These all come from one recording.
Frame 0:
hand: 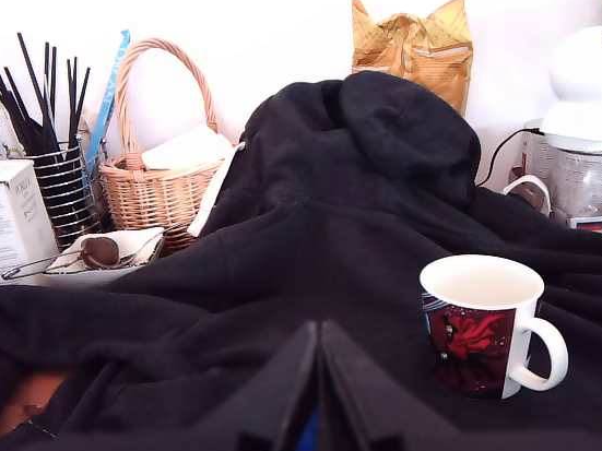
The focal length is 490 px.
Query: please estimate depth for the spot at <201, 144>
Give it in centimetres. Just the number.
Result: 64.5
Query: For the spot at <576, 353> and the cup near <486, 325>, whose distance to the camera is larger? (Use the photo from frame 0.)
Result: spot at <576, 353>
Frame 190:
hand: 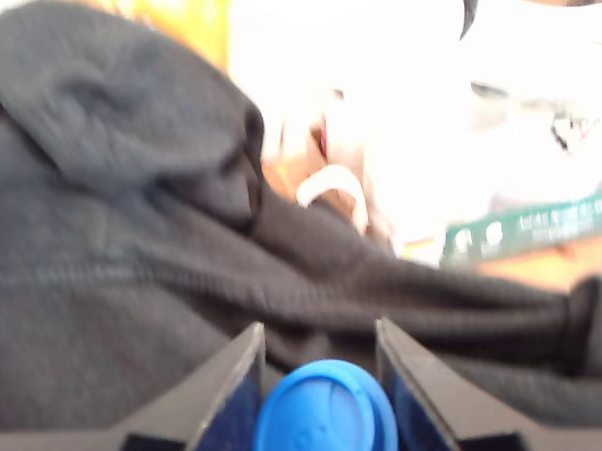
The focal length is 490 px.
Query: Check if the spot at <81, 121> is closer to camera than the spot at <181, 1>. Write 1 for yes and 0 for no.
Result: 1
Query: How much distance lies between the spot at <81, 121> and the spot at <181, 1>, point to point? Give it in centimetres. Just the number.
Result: 13.0
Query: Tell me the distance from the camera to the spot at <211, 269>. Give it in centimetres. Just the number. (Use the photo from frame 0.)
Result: 47.1
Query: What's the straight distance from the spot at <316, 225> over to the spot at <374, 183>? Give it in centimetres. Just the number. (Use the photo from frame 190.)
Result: 6.1
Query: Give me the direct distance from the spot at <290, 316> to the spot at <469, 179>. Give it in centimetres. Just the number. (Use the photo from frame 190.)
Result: 17.0
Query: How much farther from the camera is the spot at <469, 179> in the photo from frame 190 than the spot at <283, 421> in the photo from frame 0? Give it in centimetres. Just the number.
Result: 28.8
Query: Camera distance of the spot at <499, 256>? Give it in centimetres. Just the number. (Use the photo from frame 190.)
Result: 40.9
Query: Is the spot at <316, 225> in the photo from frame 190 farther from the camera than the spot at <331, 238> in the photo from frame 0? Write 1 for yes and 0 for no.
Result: 0
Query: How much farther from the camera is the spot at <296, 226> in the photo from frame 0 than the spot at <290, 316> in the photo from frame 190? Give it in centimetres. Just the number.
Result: 18.8
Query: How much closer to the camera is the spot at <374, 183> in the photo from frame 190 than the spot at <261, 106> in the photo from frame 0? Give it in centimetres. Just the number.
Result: 21.0
